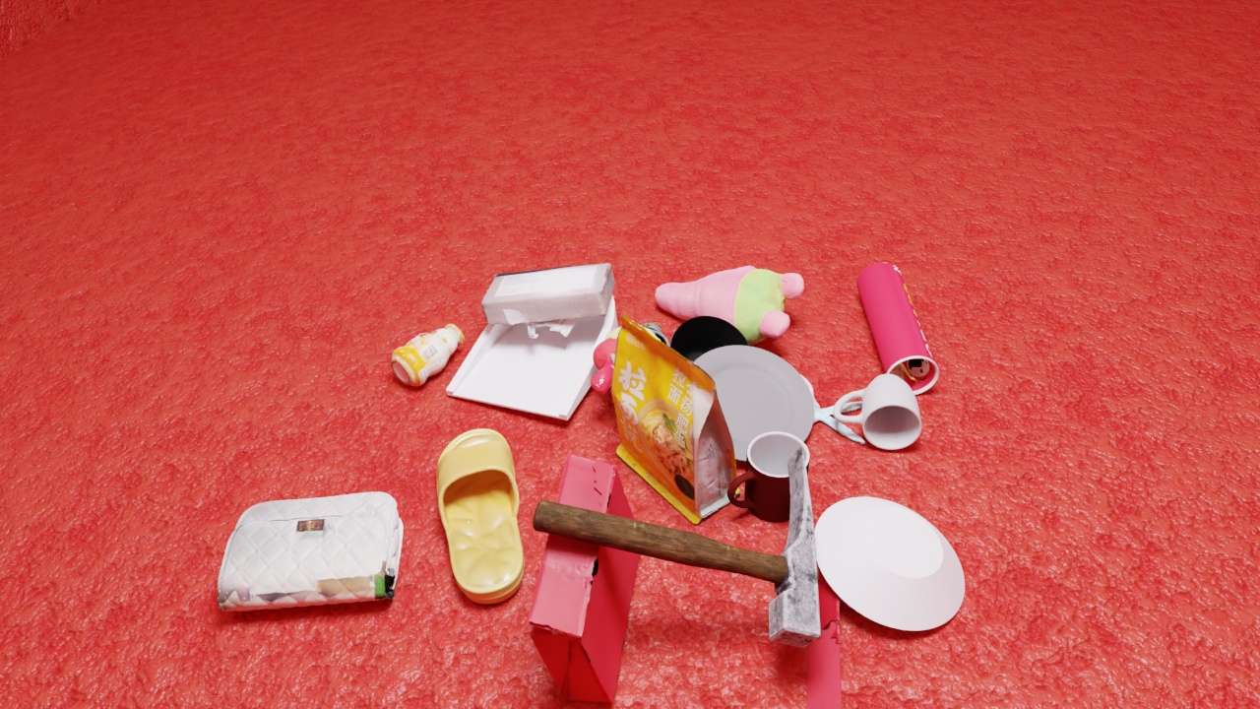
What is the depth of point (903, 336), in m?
1.256
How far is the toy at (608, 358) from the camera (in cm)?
120.6
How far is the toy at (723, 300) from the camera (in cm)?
133.5
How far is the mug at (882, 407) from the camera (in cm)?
117.3
